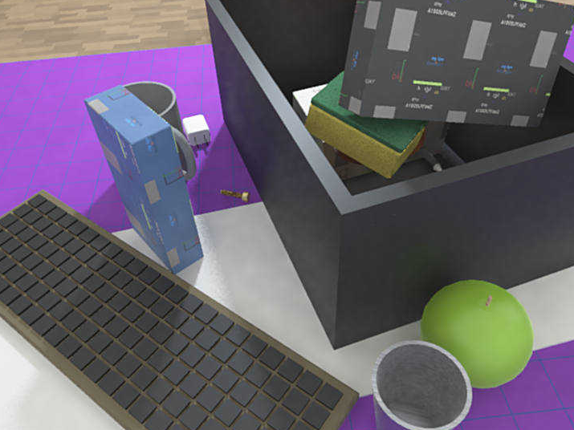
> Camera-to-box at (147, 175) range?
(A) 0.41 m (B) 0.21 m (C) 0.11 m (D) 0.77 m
(A) 0.41 m
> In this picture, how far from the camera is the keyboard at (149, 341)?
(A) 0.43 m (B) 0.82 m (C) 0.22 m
(A) 0.43 m
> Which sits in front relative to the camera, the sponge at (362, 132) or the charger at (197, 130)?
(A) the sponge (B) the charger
(A) the sponge
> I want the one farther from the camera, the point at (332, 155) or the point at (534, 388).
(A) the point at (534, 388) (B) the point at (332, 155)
(B) the point at (332, 155)
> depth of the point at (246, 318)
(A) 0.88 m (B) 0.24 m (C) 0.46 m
(C) 0.46 m
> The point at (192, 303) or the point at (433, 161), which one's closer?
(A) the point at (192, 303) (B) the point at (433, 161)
(A) the point at (192, 303)
